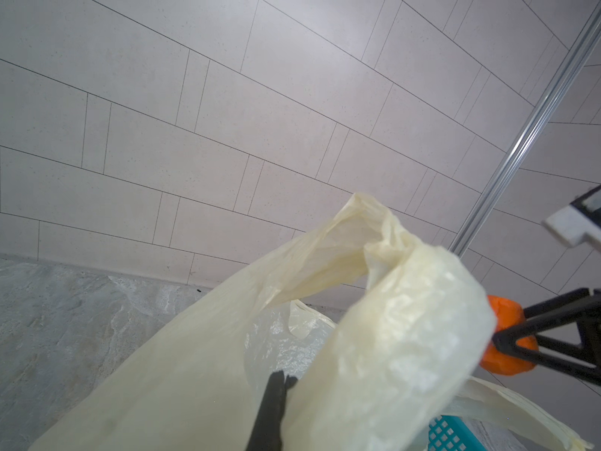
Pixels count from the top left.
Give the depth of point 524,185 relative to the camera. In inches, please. 30.7 in from the camera.
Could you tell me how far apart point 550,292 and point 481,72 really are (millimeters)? Roughly 544 mm in a straight line.
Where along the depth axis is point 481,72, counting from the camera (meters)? Estimated at 0.691 m.
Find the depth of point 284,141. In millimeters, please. 584 mm.
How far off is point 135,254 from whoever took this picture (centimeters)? Looks like 54.8 cm.
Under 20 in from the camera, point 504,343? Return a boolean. true
